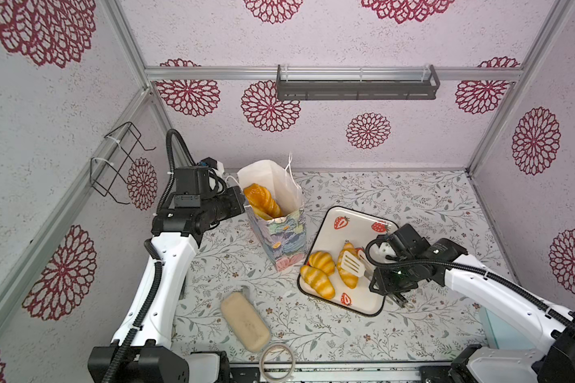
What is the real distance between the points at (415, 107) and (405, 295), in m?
0.643
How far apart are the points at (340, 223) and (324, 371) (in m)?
0.467
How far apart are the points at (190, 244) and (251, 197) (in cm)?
41.8
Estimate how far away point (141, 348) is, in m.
0.396
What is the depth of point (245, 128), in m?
1.125
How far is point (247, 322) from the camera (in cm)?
81.7
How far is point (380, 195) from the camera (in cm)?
116.4
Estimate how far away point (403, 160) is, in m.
1.265
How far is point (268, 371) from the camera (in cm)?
79.0
